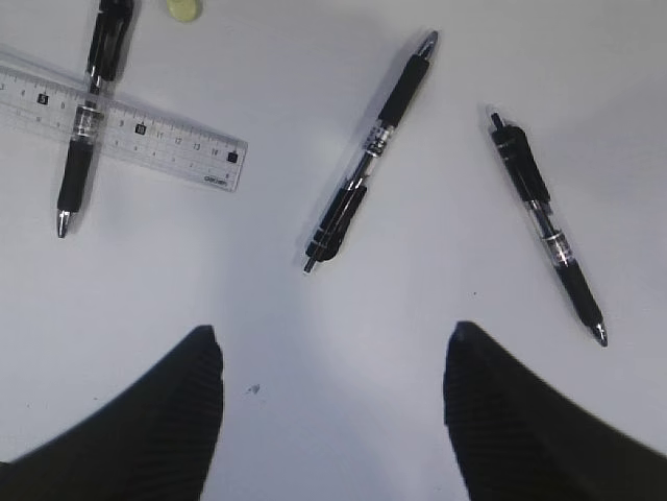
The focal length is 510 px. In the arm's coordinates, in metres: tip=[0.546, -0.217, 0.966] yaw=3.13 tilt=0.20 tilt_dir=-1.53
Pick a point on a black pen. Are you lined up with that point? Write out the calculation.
Black pen: at (329, 234)
Spot straight below the gripper: (327, 210)
Gap right in the picture ~ 0.001 m
Gap up in the picture ~ -0.013 m
Picture right, in the arm's axes = (cos(yaw), sin(yaw)) = (cos(3.13), sin(3.13)) = (-1.000, 0.012)
Picture up, in the arm's axes = (-sin(yaw), cos(yaw)) = (-0.012, -1.000)
Move = gap right * picture right + gap up * picture up = 0.001 * (-1.000, 0.012) + (-0.013) * (-0.012, -1.000) = (-0.001, 0.013) m
Goal = tip + move = (0.546, -0.217) + (-0.001, 0.013) = (0.545, -0.204) m
Distance to move = sqrt((-0.001)**2 + 0.013**2) = 0.013 m
Lined up (within 0.02 m)? 0.013 < 0.02, so yes
